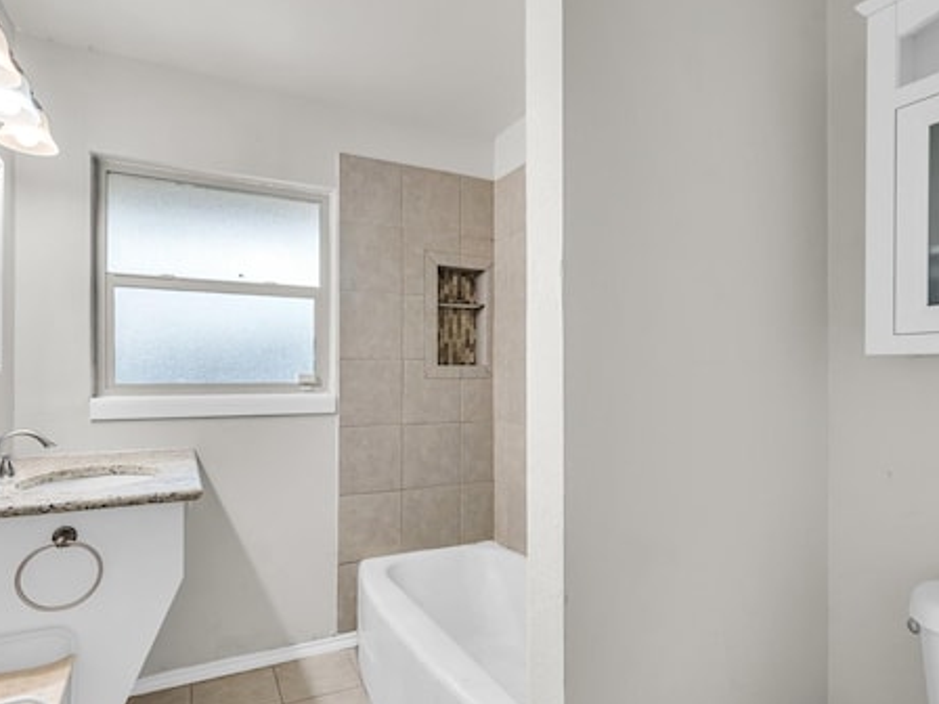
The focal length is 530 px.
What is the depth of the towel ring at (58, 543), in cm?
132.9
